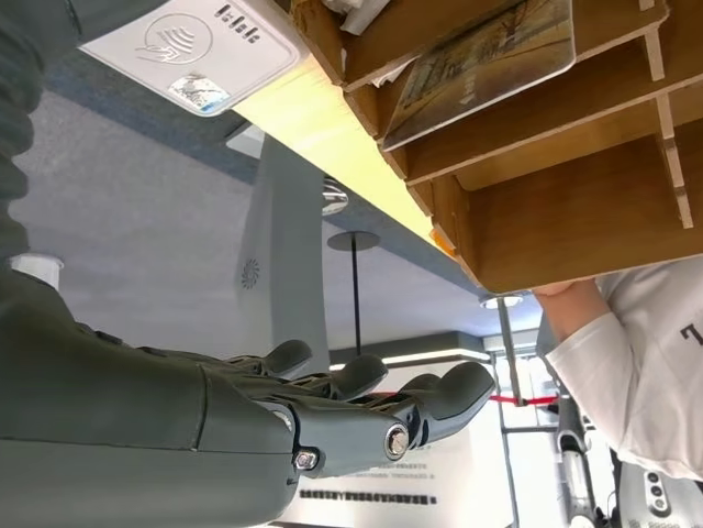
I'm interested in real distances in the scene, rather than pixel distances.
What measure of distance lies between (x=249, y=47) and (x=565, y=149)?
0.166 m

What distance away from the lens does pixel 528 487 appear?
5.431 meters

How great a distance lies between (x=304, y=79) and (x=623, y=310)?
0.681 m

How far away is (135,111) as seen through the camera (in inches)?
58.44

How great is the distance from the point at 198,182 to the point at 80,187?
49.3 centimetres

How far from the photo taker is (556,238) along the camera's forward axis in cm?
24.3

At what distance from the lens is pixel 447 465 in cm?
503.5

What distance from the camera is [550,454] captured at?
541.2 cm

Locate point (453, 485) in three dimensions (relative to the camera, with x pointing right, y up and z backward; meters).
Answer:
(1.069, -2.336, -4.957)

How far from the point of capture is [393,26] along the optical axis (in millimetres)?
176

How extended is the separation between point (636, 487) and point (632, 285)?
3.894 ft

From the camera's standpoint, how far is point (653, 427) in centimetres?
67.8

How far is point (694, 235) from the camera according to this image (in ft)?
0.687

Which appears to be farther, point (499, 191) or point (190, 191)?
point (190, 191)

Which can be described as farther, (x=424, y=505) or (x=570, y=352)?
(x=424, y=505)

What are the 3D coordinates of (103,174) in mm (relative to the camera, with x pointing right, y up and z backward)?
(-976, 353, -1840)

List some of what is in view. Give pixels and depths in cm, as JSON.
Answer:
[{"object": "printed card", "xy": [482, 55], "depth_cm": 14.0}, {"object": "white card reader", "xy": [193, 44], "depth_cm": 22.4}]

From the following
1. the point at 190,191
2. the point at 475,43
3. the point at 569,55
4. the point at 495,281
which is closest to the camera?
the point at 569,55
